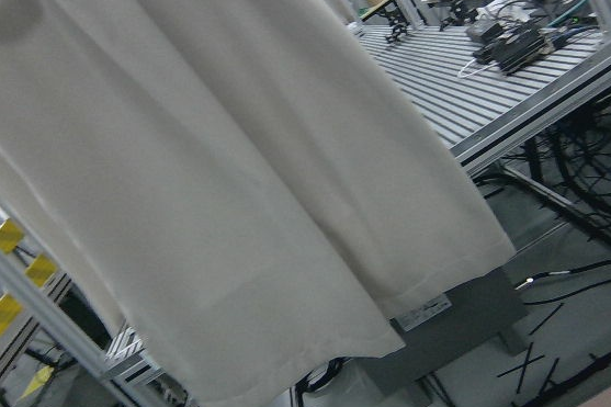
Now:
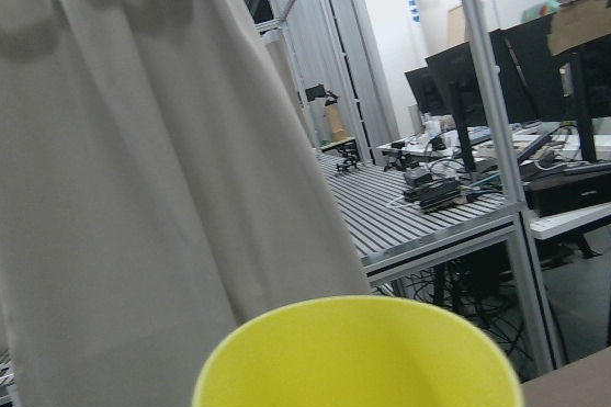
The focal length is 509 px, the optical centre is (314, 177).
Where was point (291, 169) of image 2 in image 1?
[344, 75]
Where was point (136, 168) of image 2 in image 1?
[176, 125]
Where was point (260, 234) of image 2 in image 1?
[330, 156]
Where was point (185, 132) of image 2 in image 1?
[215, 66]
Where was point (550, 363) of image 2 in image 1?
out of view
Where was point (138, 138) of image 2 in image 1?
[166, 92]
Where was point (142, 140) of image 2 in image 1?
[171, 93]
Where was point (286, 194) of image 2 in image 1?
[347, 104]
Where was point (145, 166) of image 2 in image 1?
[184, 120]
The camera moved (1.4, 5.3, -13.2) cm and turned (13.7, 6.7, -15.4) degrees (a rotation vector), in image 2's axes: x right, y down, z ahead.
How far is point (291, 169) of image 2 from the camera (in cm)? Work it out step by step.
Same point in image 1: (344, 75)
Lens distortion: small
Corrected for the turn = (344, 75) rotated by (-13.7, -6.7, 15.4) degrees = (294, 200)
Shift in y = 200 - 169 = 31 px
Pixels from centre = 200 - 177 = 23 px
Depth = (focal length * move down - pixels from centre * move ahead) / shift = (509 * 5.3 - 23 * (-13.2)) / 31 = (2697.7 - (-303.6)) / 31 = 3001.3 / 31 = 96.8 cm
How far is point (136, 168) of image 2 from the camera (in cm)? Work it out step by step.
Same point in image 1: (176, 125)
Lens distortion: small
Corrected for the turn = (176, 125) rotated by (-13.7, -6.7, 15.4) degrees = (114, 202)
Shift in y = 202 - 168 = 34 px
Pixels from centre = 202 - 177 = 25 px
Depth = (focal length * move down - pixels from centre * move ahead) / shift = (509 * 5.3 - 25 * (-13.2)) / 34 = (2697.7 - (-330)) / 34 = 3027.7 / 34 = 89.0 cm
